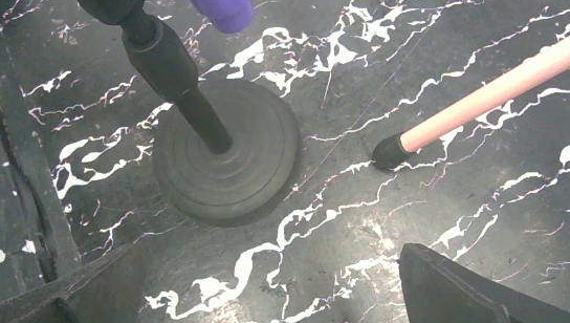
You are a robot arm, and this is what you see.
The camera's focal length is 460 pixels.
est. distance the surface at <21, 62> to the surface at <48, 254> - 17 cm
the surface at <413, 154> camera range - 30 cm
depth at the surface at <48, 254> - 33 cm
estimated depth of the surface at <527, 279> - 28 cm
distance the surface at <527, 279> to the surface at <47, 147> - 36 cm
